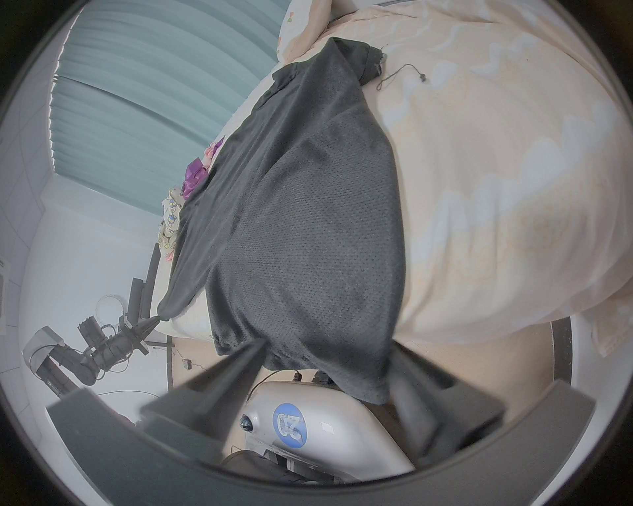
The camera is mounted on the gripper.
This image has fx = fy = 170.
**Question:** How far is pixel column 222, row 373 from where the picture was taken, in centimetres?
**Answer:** Roughly 6.3cm.

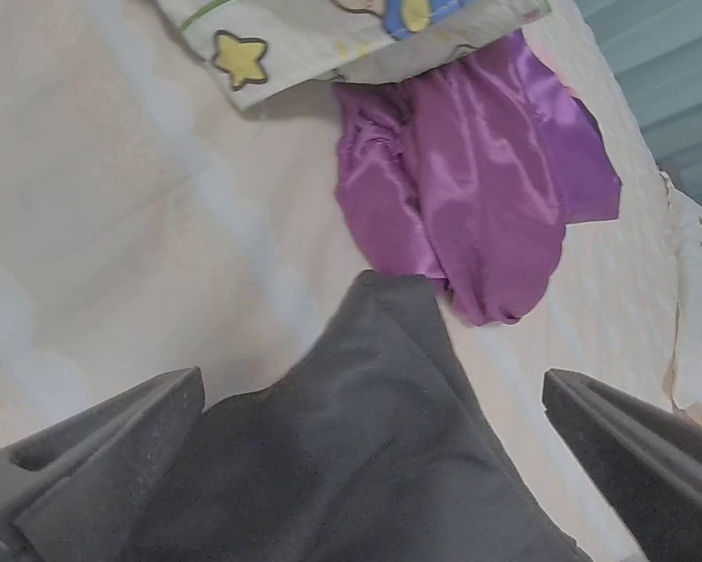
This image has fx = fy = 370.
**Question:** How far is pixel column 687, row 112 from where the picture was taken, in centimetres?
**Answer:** Roughly 87.2cm.

